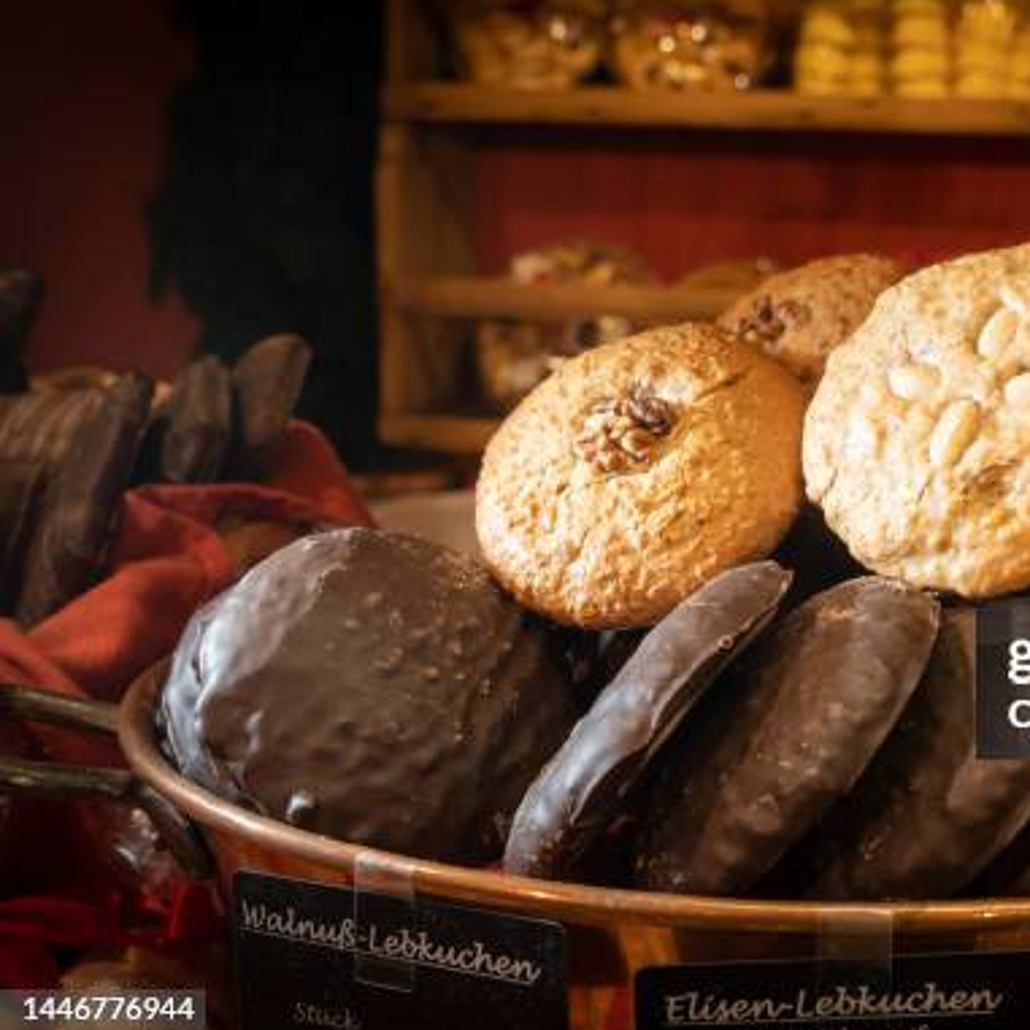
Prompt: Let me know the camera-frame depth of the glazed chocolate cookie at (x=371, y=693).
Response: 63.5cm

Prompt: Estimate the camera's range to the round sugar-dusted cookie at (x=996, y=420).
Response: 63.2cm

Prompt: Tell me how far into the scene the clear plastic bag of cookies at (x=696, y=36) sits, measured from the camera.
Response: 169.6cm

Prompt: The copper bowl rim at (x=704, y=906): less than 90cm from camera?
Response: yes

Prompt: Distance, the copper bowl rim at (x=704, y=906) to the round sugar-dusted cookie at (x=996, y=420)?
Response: 15.2cm

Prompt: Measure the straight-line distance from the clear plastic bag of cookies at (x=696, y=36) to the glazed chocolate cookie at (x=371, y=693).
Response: 112.6cm

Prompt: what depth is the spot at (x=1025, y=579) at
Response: 62.0cm

